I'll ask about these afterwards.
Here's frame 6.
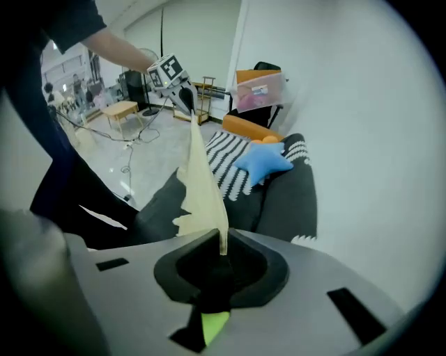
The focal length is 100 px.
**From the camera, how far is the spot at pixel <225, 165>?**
Close to 67.5 cm.

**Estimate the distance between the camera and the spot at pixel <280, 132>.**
It's roughly 127.5 cm from the lens.

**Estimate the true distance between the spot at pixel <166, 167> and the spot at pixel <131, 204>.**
I'd say 50.8 cm.

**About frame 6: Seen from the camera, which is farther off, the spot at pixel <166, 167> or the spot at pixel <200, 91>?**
It would be the spot at pixel <200, 91>.

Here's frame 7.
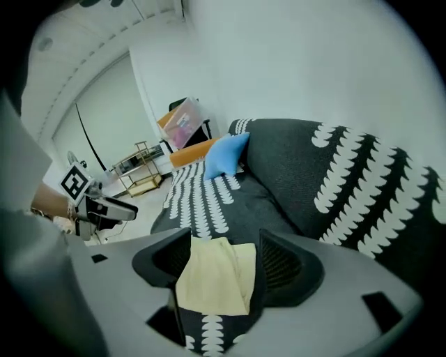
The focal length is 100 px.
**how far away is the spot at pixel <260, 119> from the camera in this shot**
I'd estimate 44.0 cm.

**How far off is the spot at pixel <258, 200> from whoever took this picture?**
39.9 cm or so.

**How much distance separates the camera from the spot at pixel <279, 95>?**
I'd say 29.4 cm.

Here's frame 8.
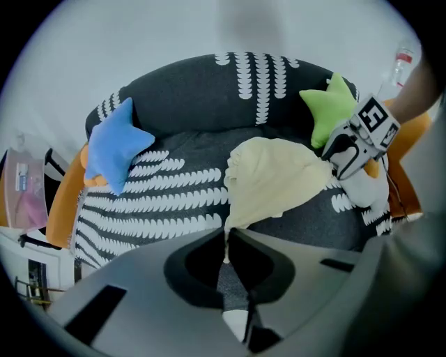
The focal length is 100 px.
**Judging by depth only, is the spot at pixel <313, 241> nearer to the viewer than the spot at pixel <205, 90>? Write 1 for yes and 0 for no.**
1

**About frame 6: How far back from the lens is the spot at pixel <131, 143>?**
Roughly 114.0 cm.

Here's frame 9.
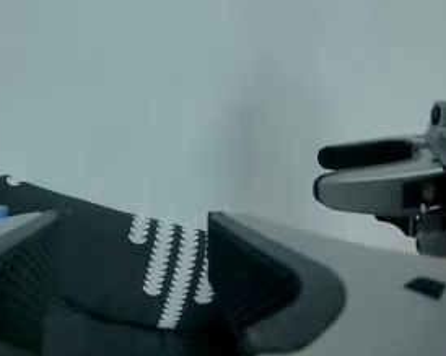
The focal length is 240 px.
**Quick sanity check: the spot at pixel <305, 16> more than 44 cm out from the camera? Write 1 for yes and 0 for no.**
1

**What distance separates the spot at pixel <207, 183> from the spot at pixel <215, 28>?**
40.1 cm

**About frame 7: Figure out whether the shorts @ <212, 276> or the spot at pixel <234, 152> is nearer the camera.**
The shorts @ <212, 276>, it seems.

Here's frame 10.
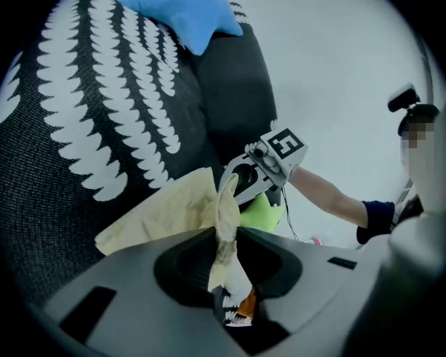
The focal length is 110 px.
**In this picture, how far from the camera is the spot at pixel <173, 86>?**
17.6 cm from the camera.

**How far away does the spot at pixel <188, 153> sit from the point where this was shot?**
22.3 cm, roughly.

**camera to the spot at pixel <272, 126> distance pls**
It's about 37.1 cm away.

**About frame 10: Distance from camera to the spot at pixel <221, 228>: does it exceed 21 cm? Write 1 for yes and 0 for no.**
0

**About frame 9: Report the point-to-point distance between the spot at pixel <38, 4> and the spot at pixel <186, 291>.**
approx 88.8 cm

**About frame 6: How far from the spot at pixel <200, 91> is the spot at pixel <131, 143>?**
Roughly 130.2 cm.

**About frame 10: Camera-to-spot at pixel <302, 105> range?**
That's 34.4 cm.

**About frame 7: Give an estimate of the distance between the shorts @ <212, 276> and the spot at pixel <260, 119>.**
That's roughly 59.1 cm.

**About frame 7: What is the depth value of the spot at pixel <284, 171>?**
Approximately 30.6 cm.

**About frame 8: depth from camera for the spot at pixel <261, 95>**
30.6 cm from the camera.

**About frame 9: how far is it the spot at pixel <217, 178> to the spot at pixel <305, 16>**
Just about 49.0 cm.

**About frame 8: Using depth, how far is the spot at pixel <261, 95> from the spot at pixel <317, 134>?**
My estimate is 24.6 cm.

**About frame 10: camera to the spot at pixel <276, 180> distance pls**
18.7 cm or so.

